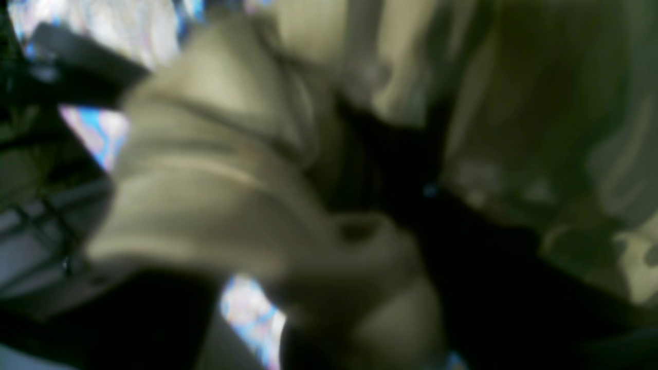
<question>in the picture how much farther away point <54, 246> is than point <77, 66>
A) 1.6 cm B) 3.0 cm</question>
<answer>B</answer>
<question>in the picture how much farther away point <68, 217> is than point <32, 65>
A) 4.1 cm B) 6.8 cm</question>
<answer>A</answer>
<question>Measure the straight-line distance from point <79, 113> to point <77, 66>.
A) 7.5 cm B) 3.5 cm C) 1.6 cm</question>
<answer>B</answer>
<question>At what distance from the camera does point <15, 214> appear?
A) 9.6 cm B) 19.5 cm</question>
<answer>B</answer>
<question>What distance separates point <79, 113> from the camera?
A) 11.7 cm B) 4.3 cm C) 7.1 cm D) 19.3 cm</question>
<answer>D</answer>
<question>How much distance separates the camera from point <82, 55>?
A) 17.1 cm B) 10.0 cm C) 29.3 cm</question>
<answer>A</answer>
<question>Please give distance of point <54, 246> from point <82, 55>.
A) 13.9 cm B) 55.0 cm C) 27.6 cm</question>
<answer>A</answer>
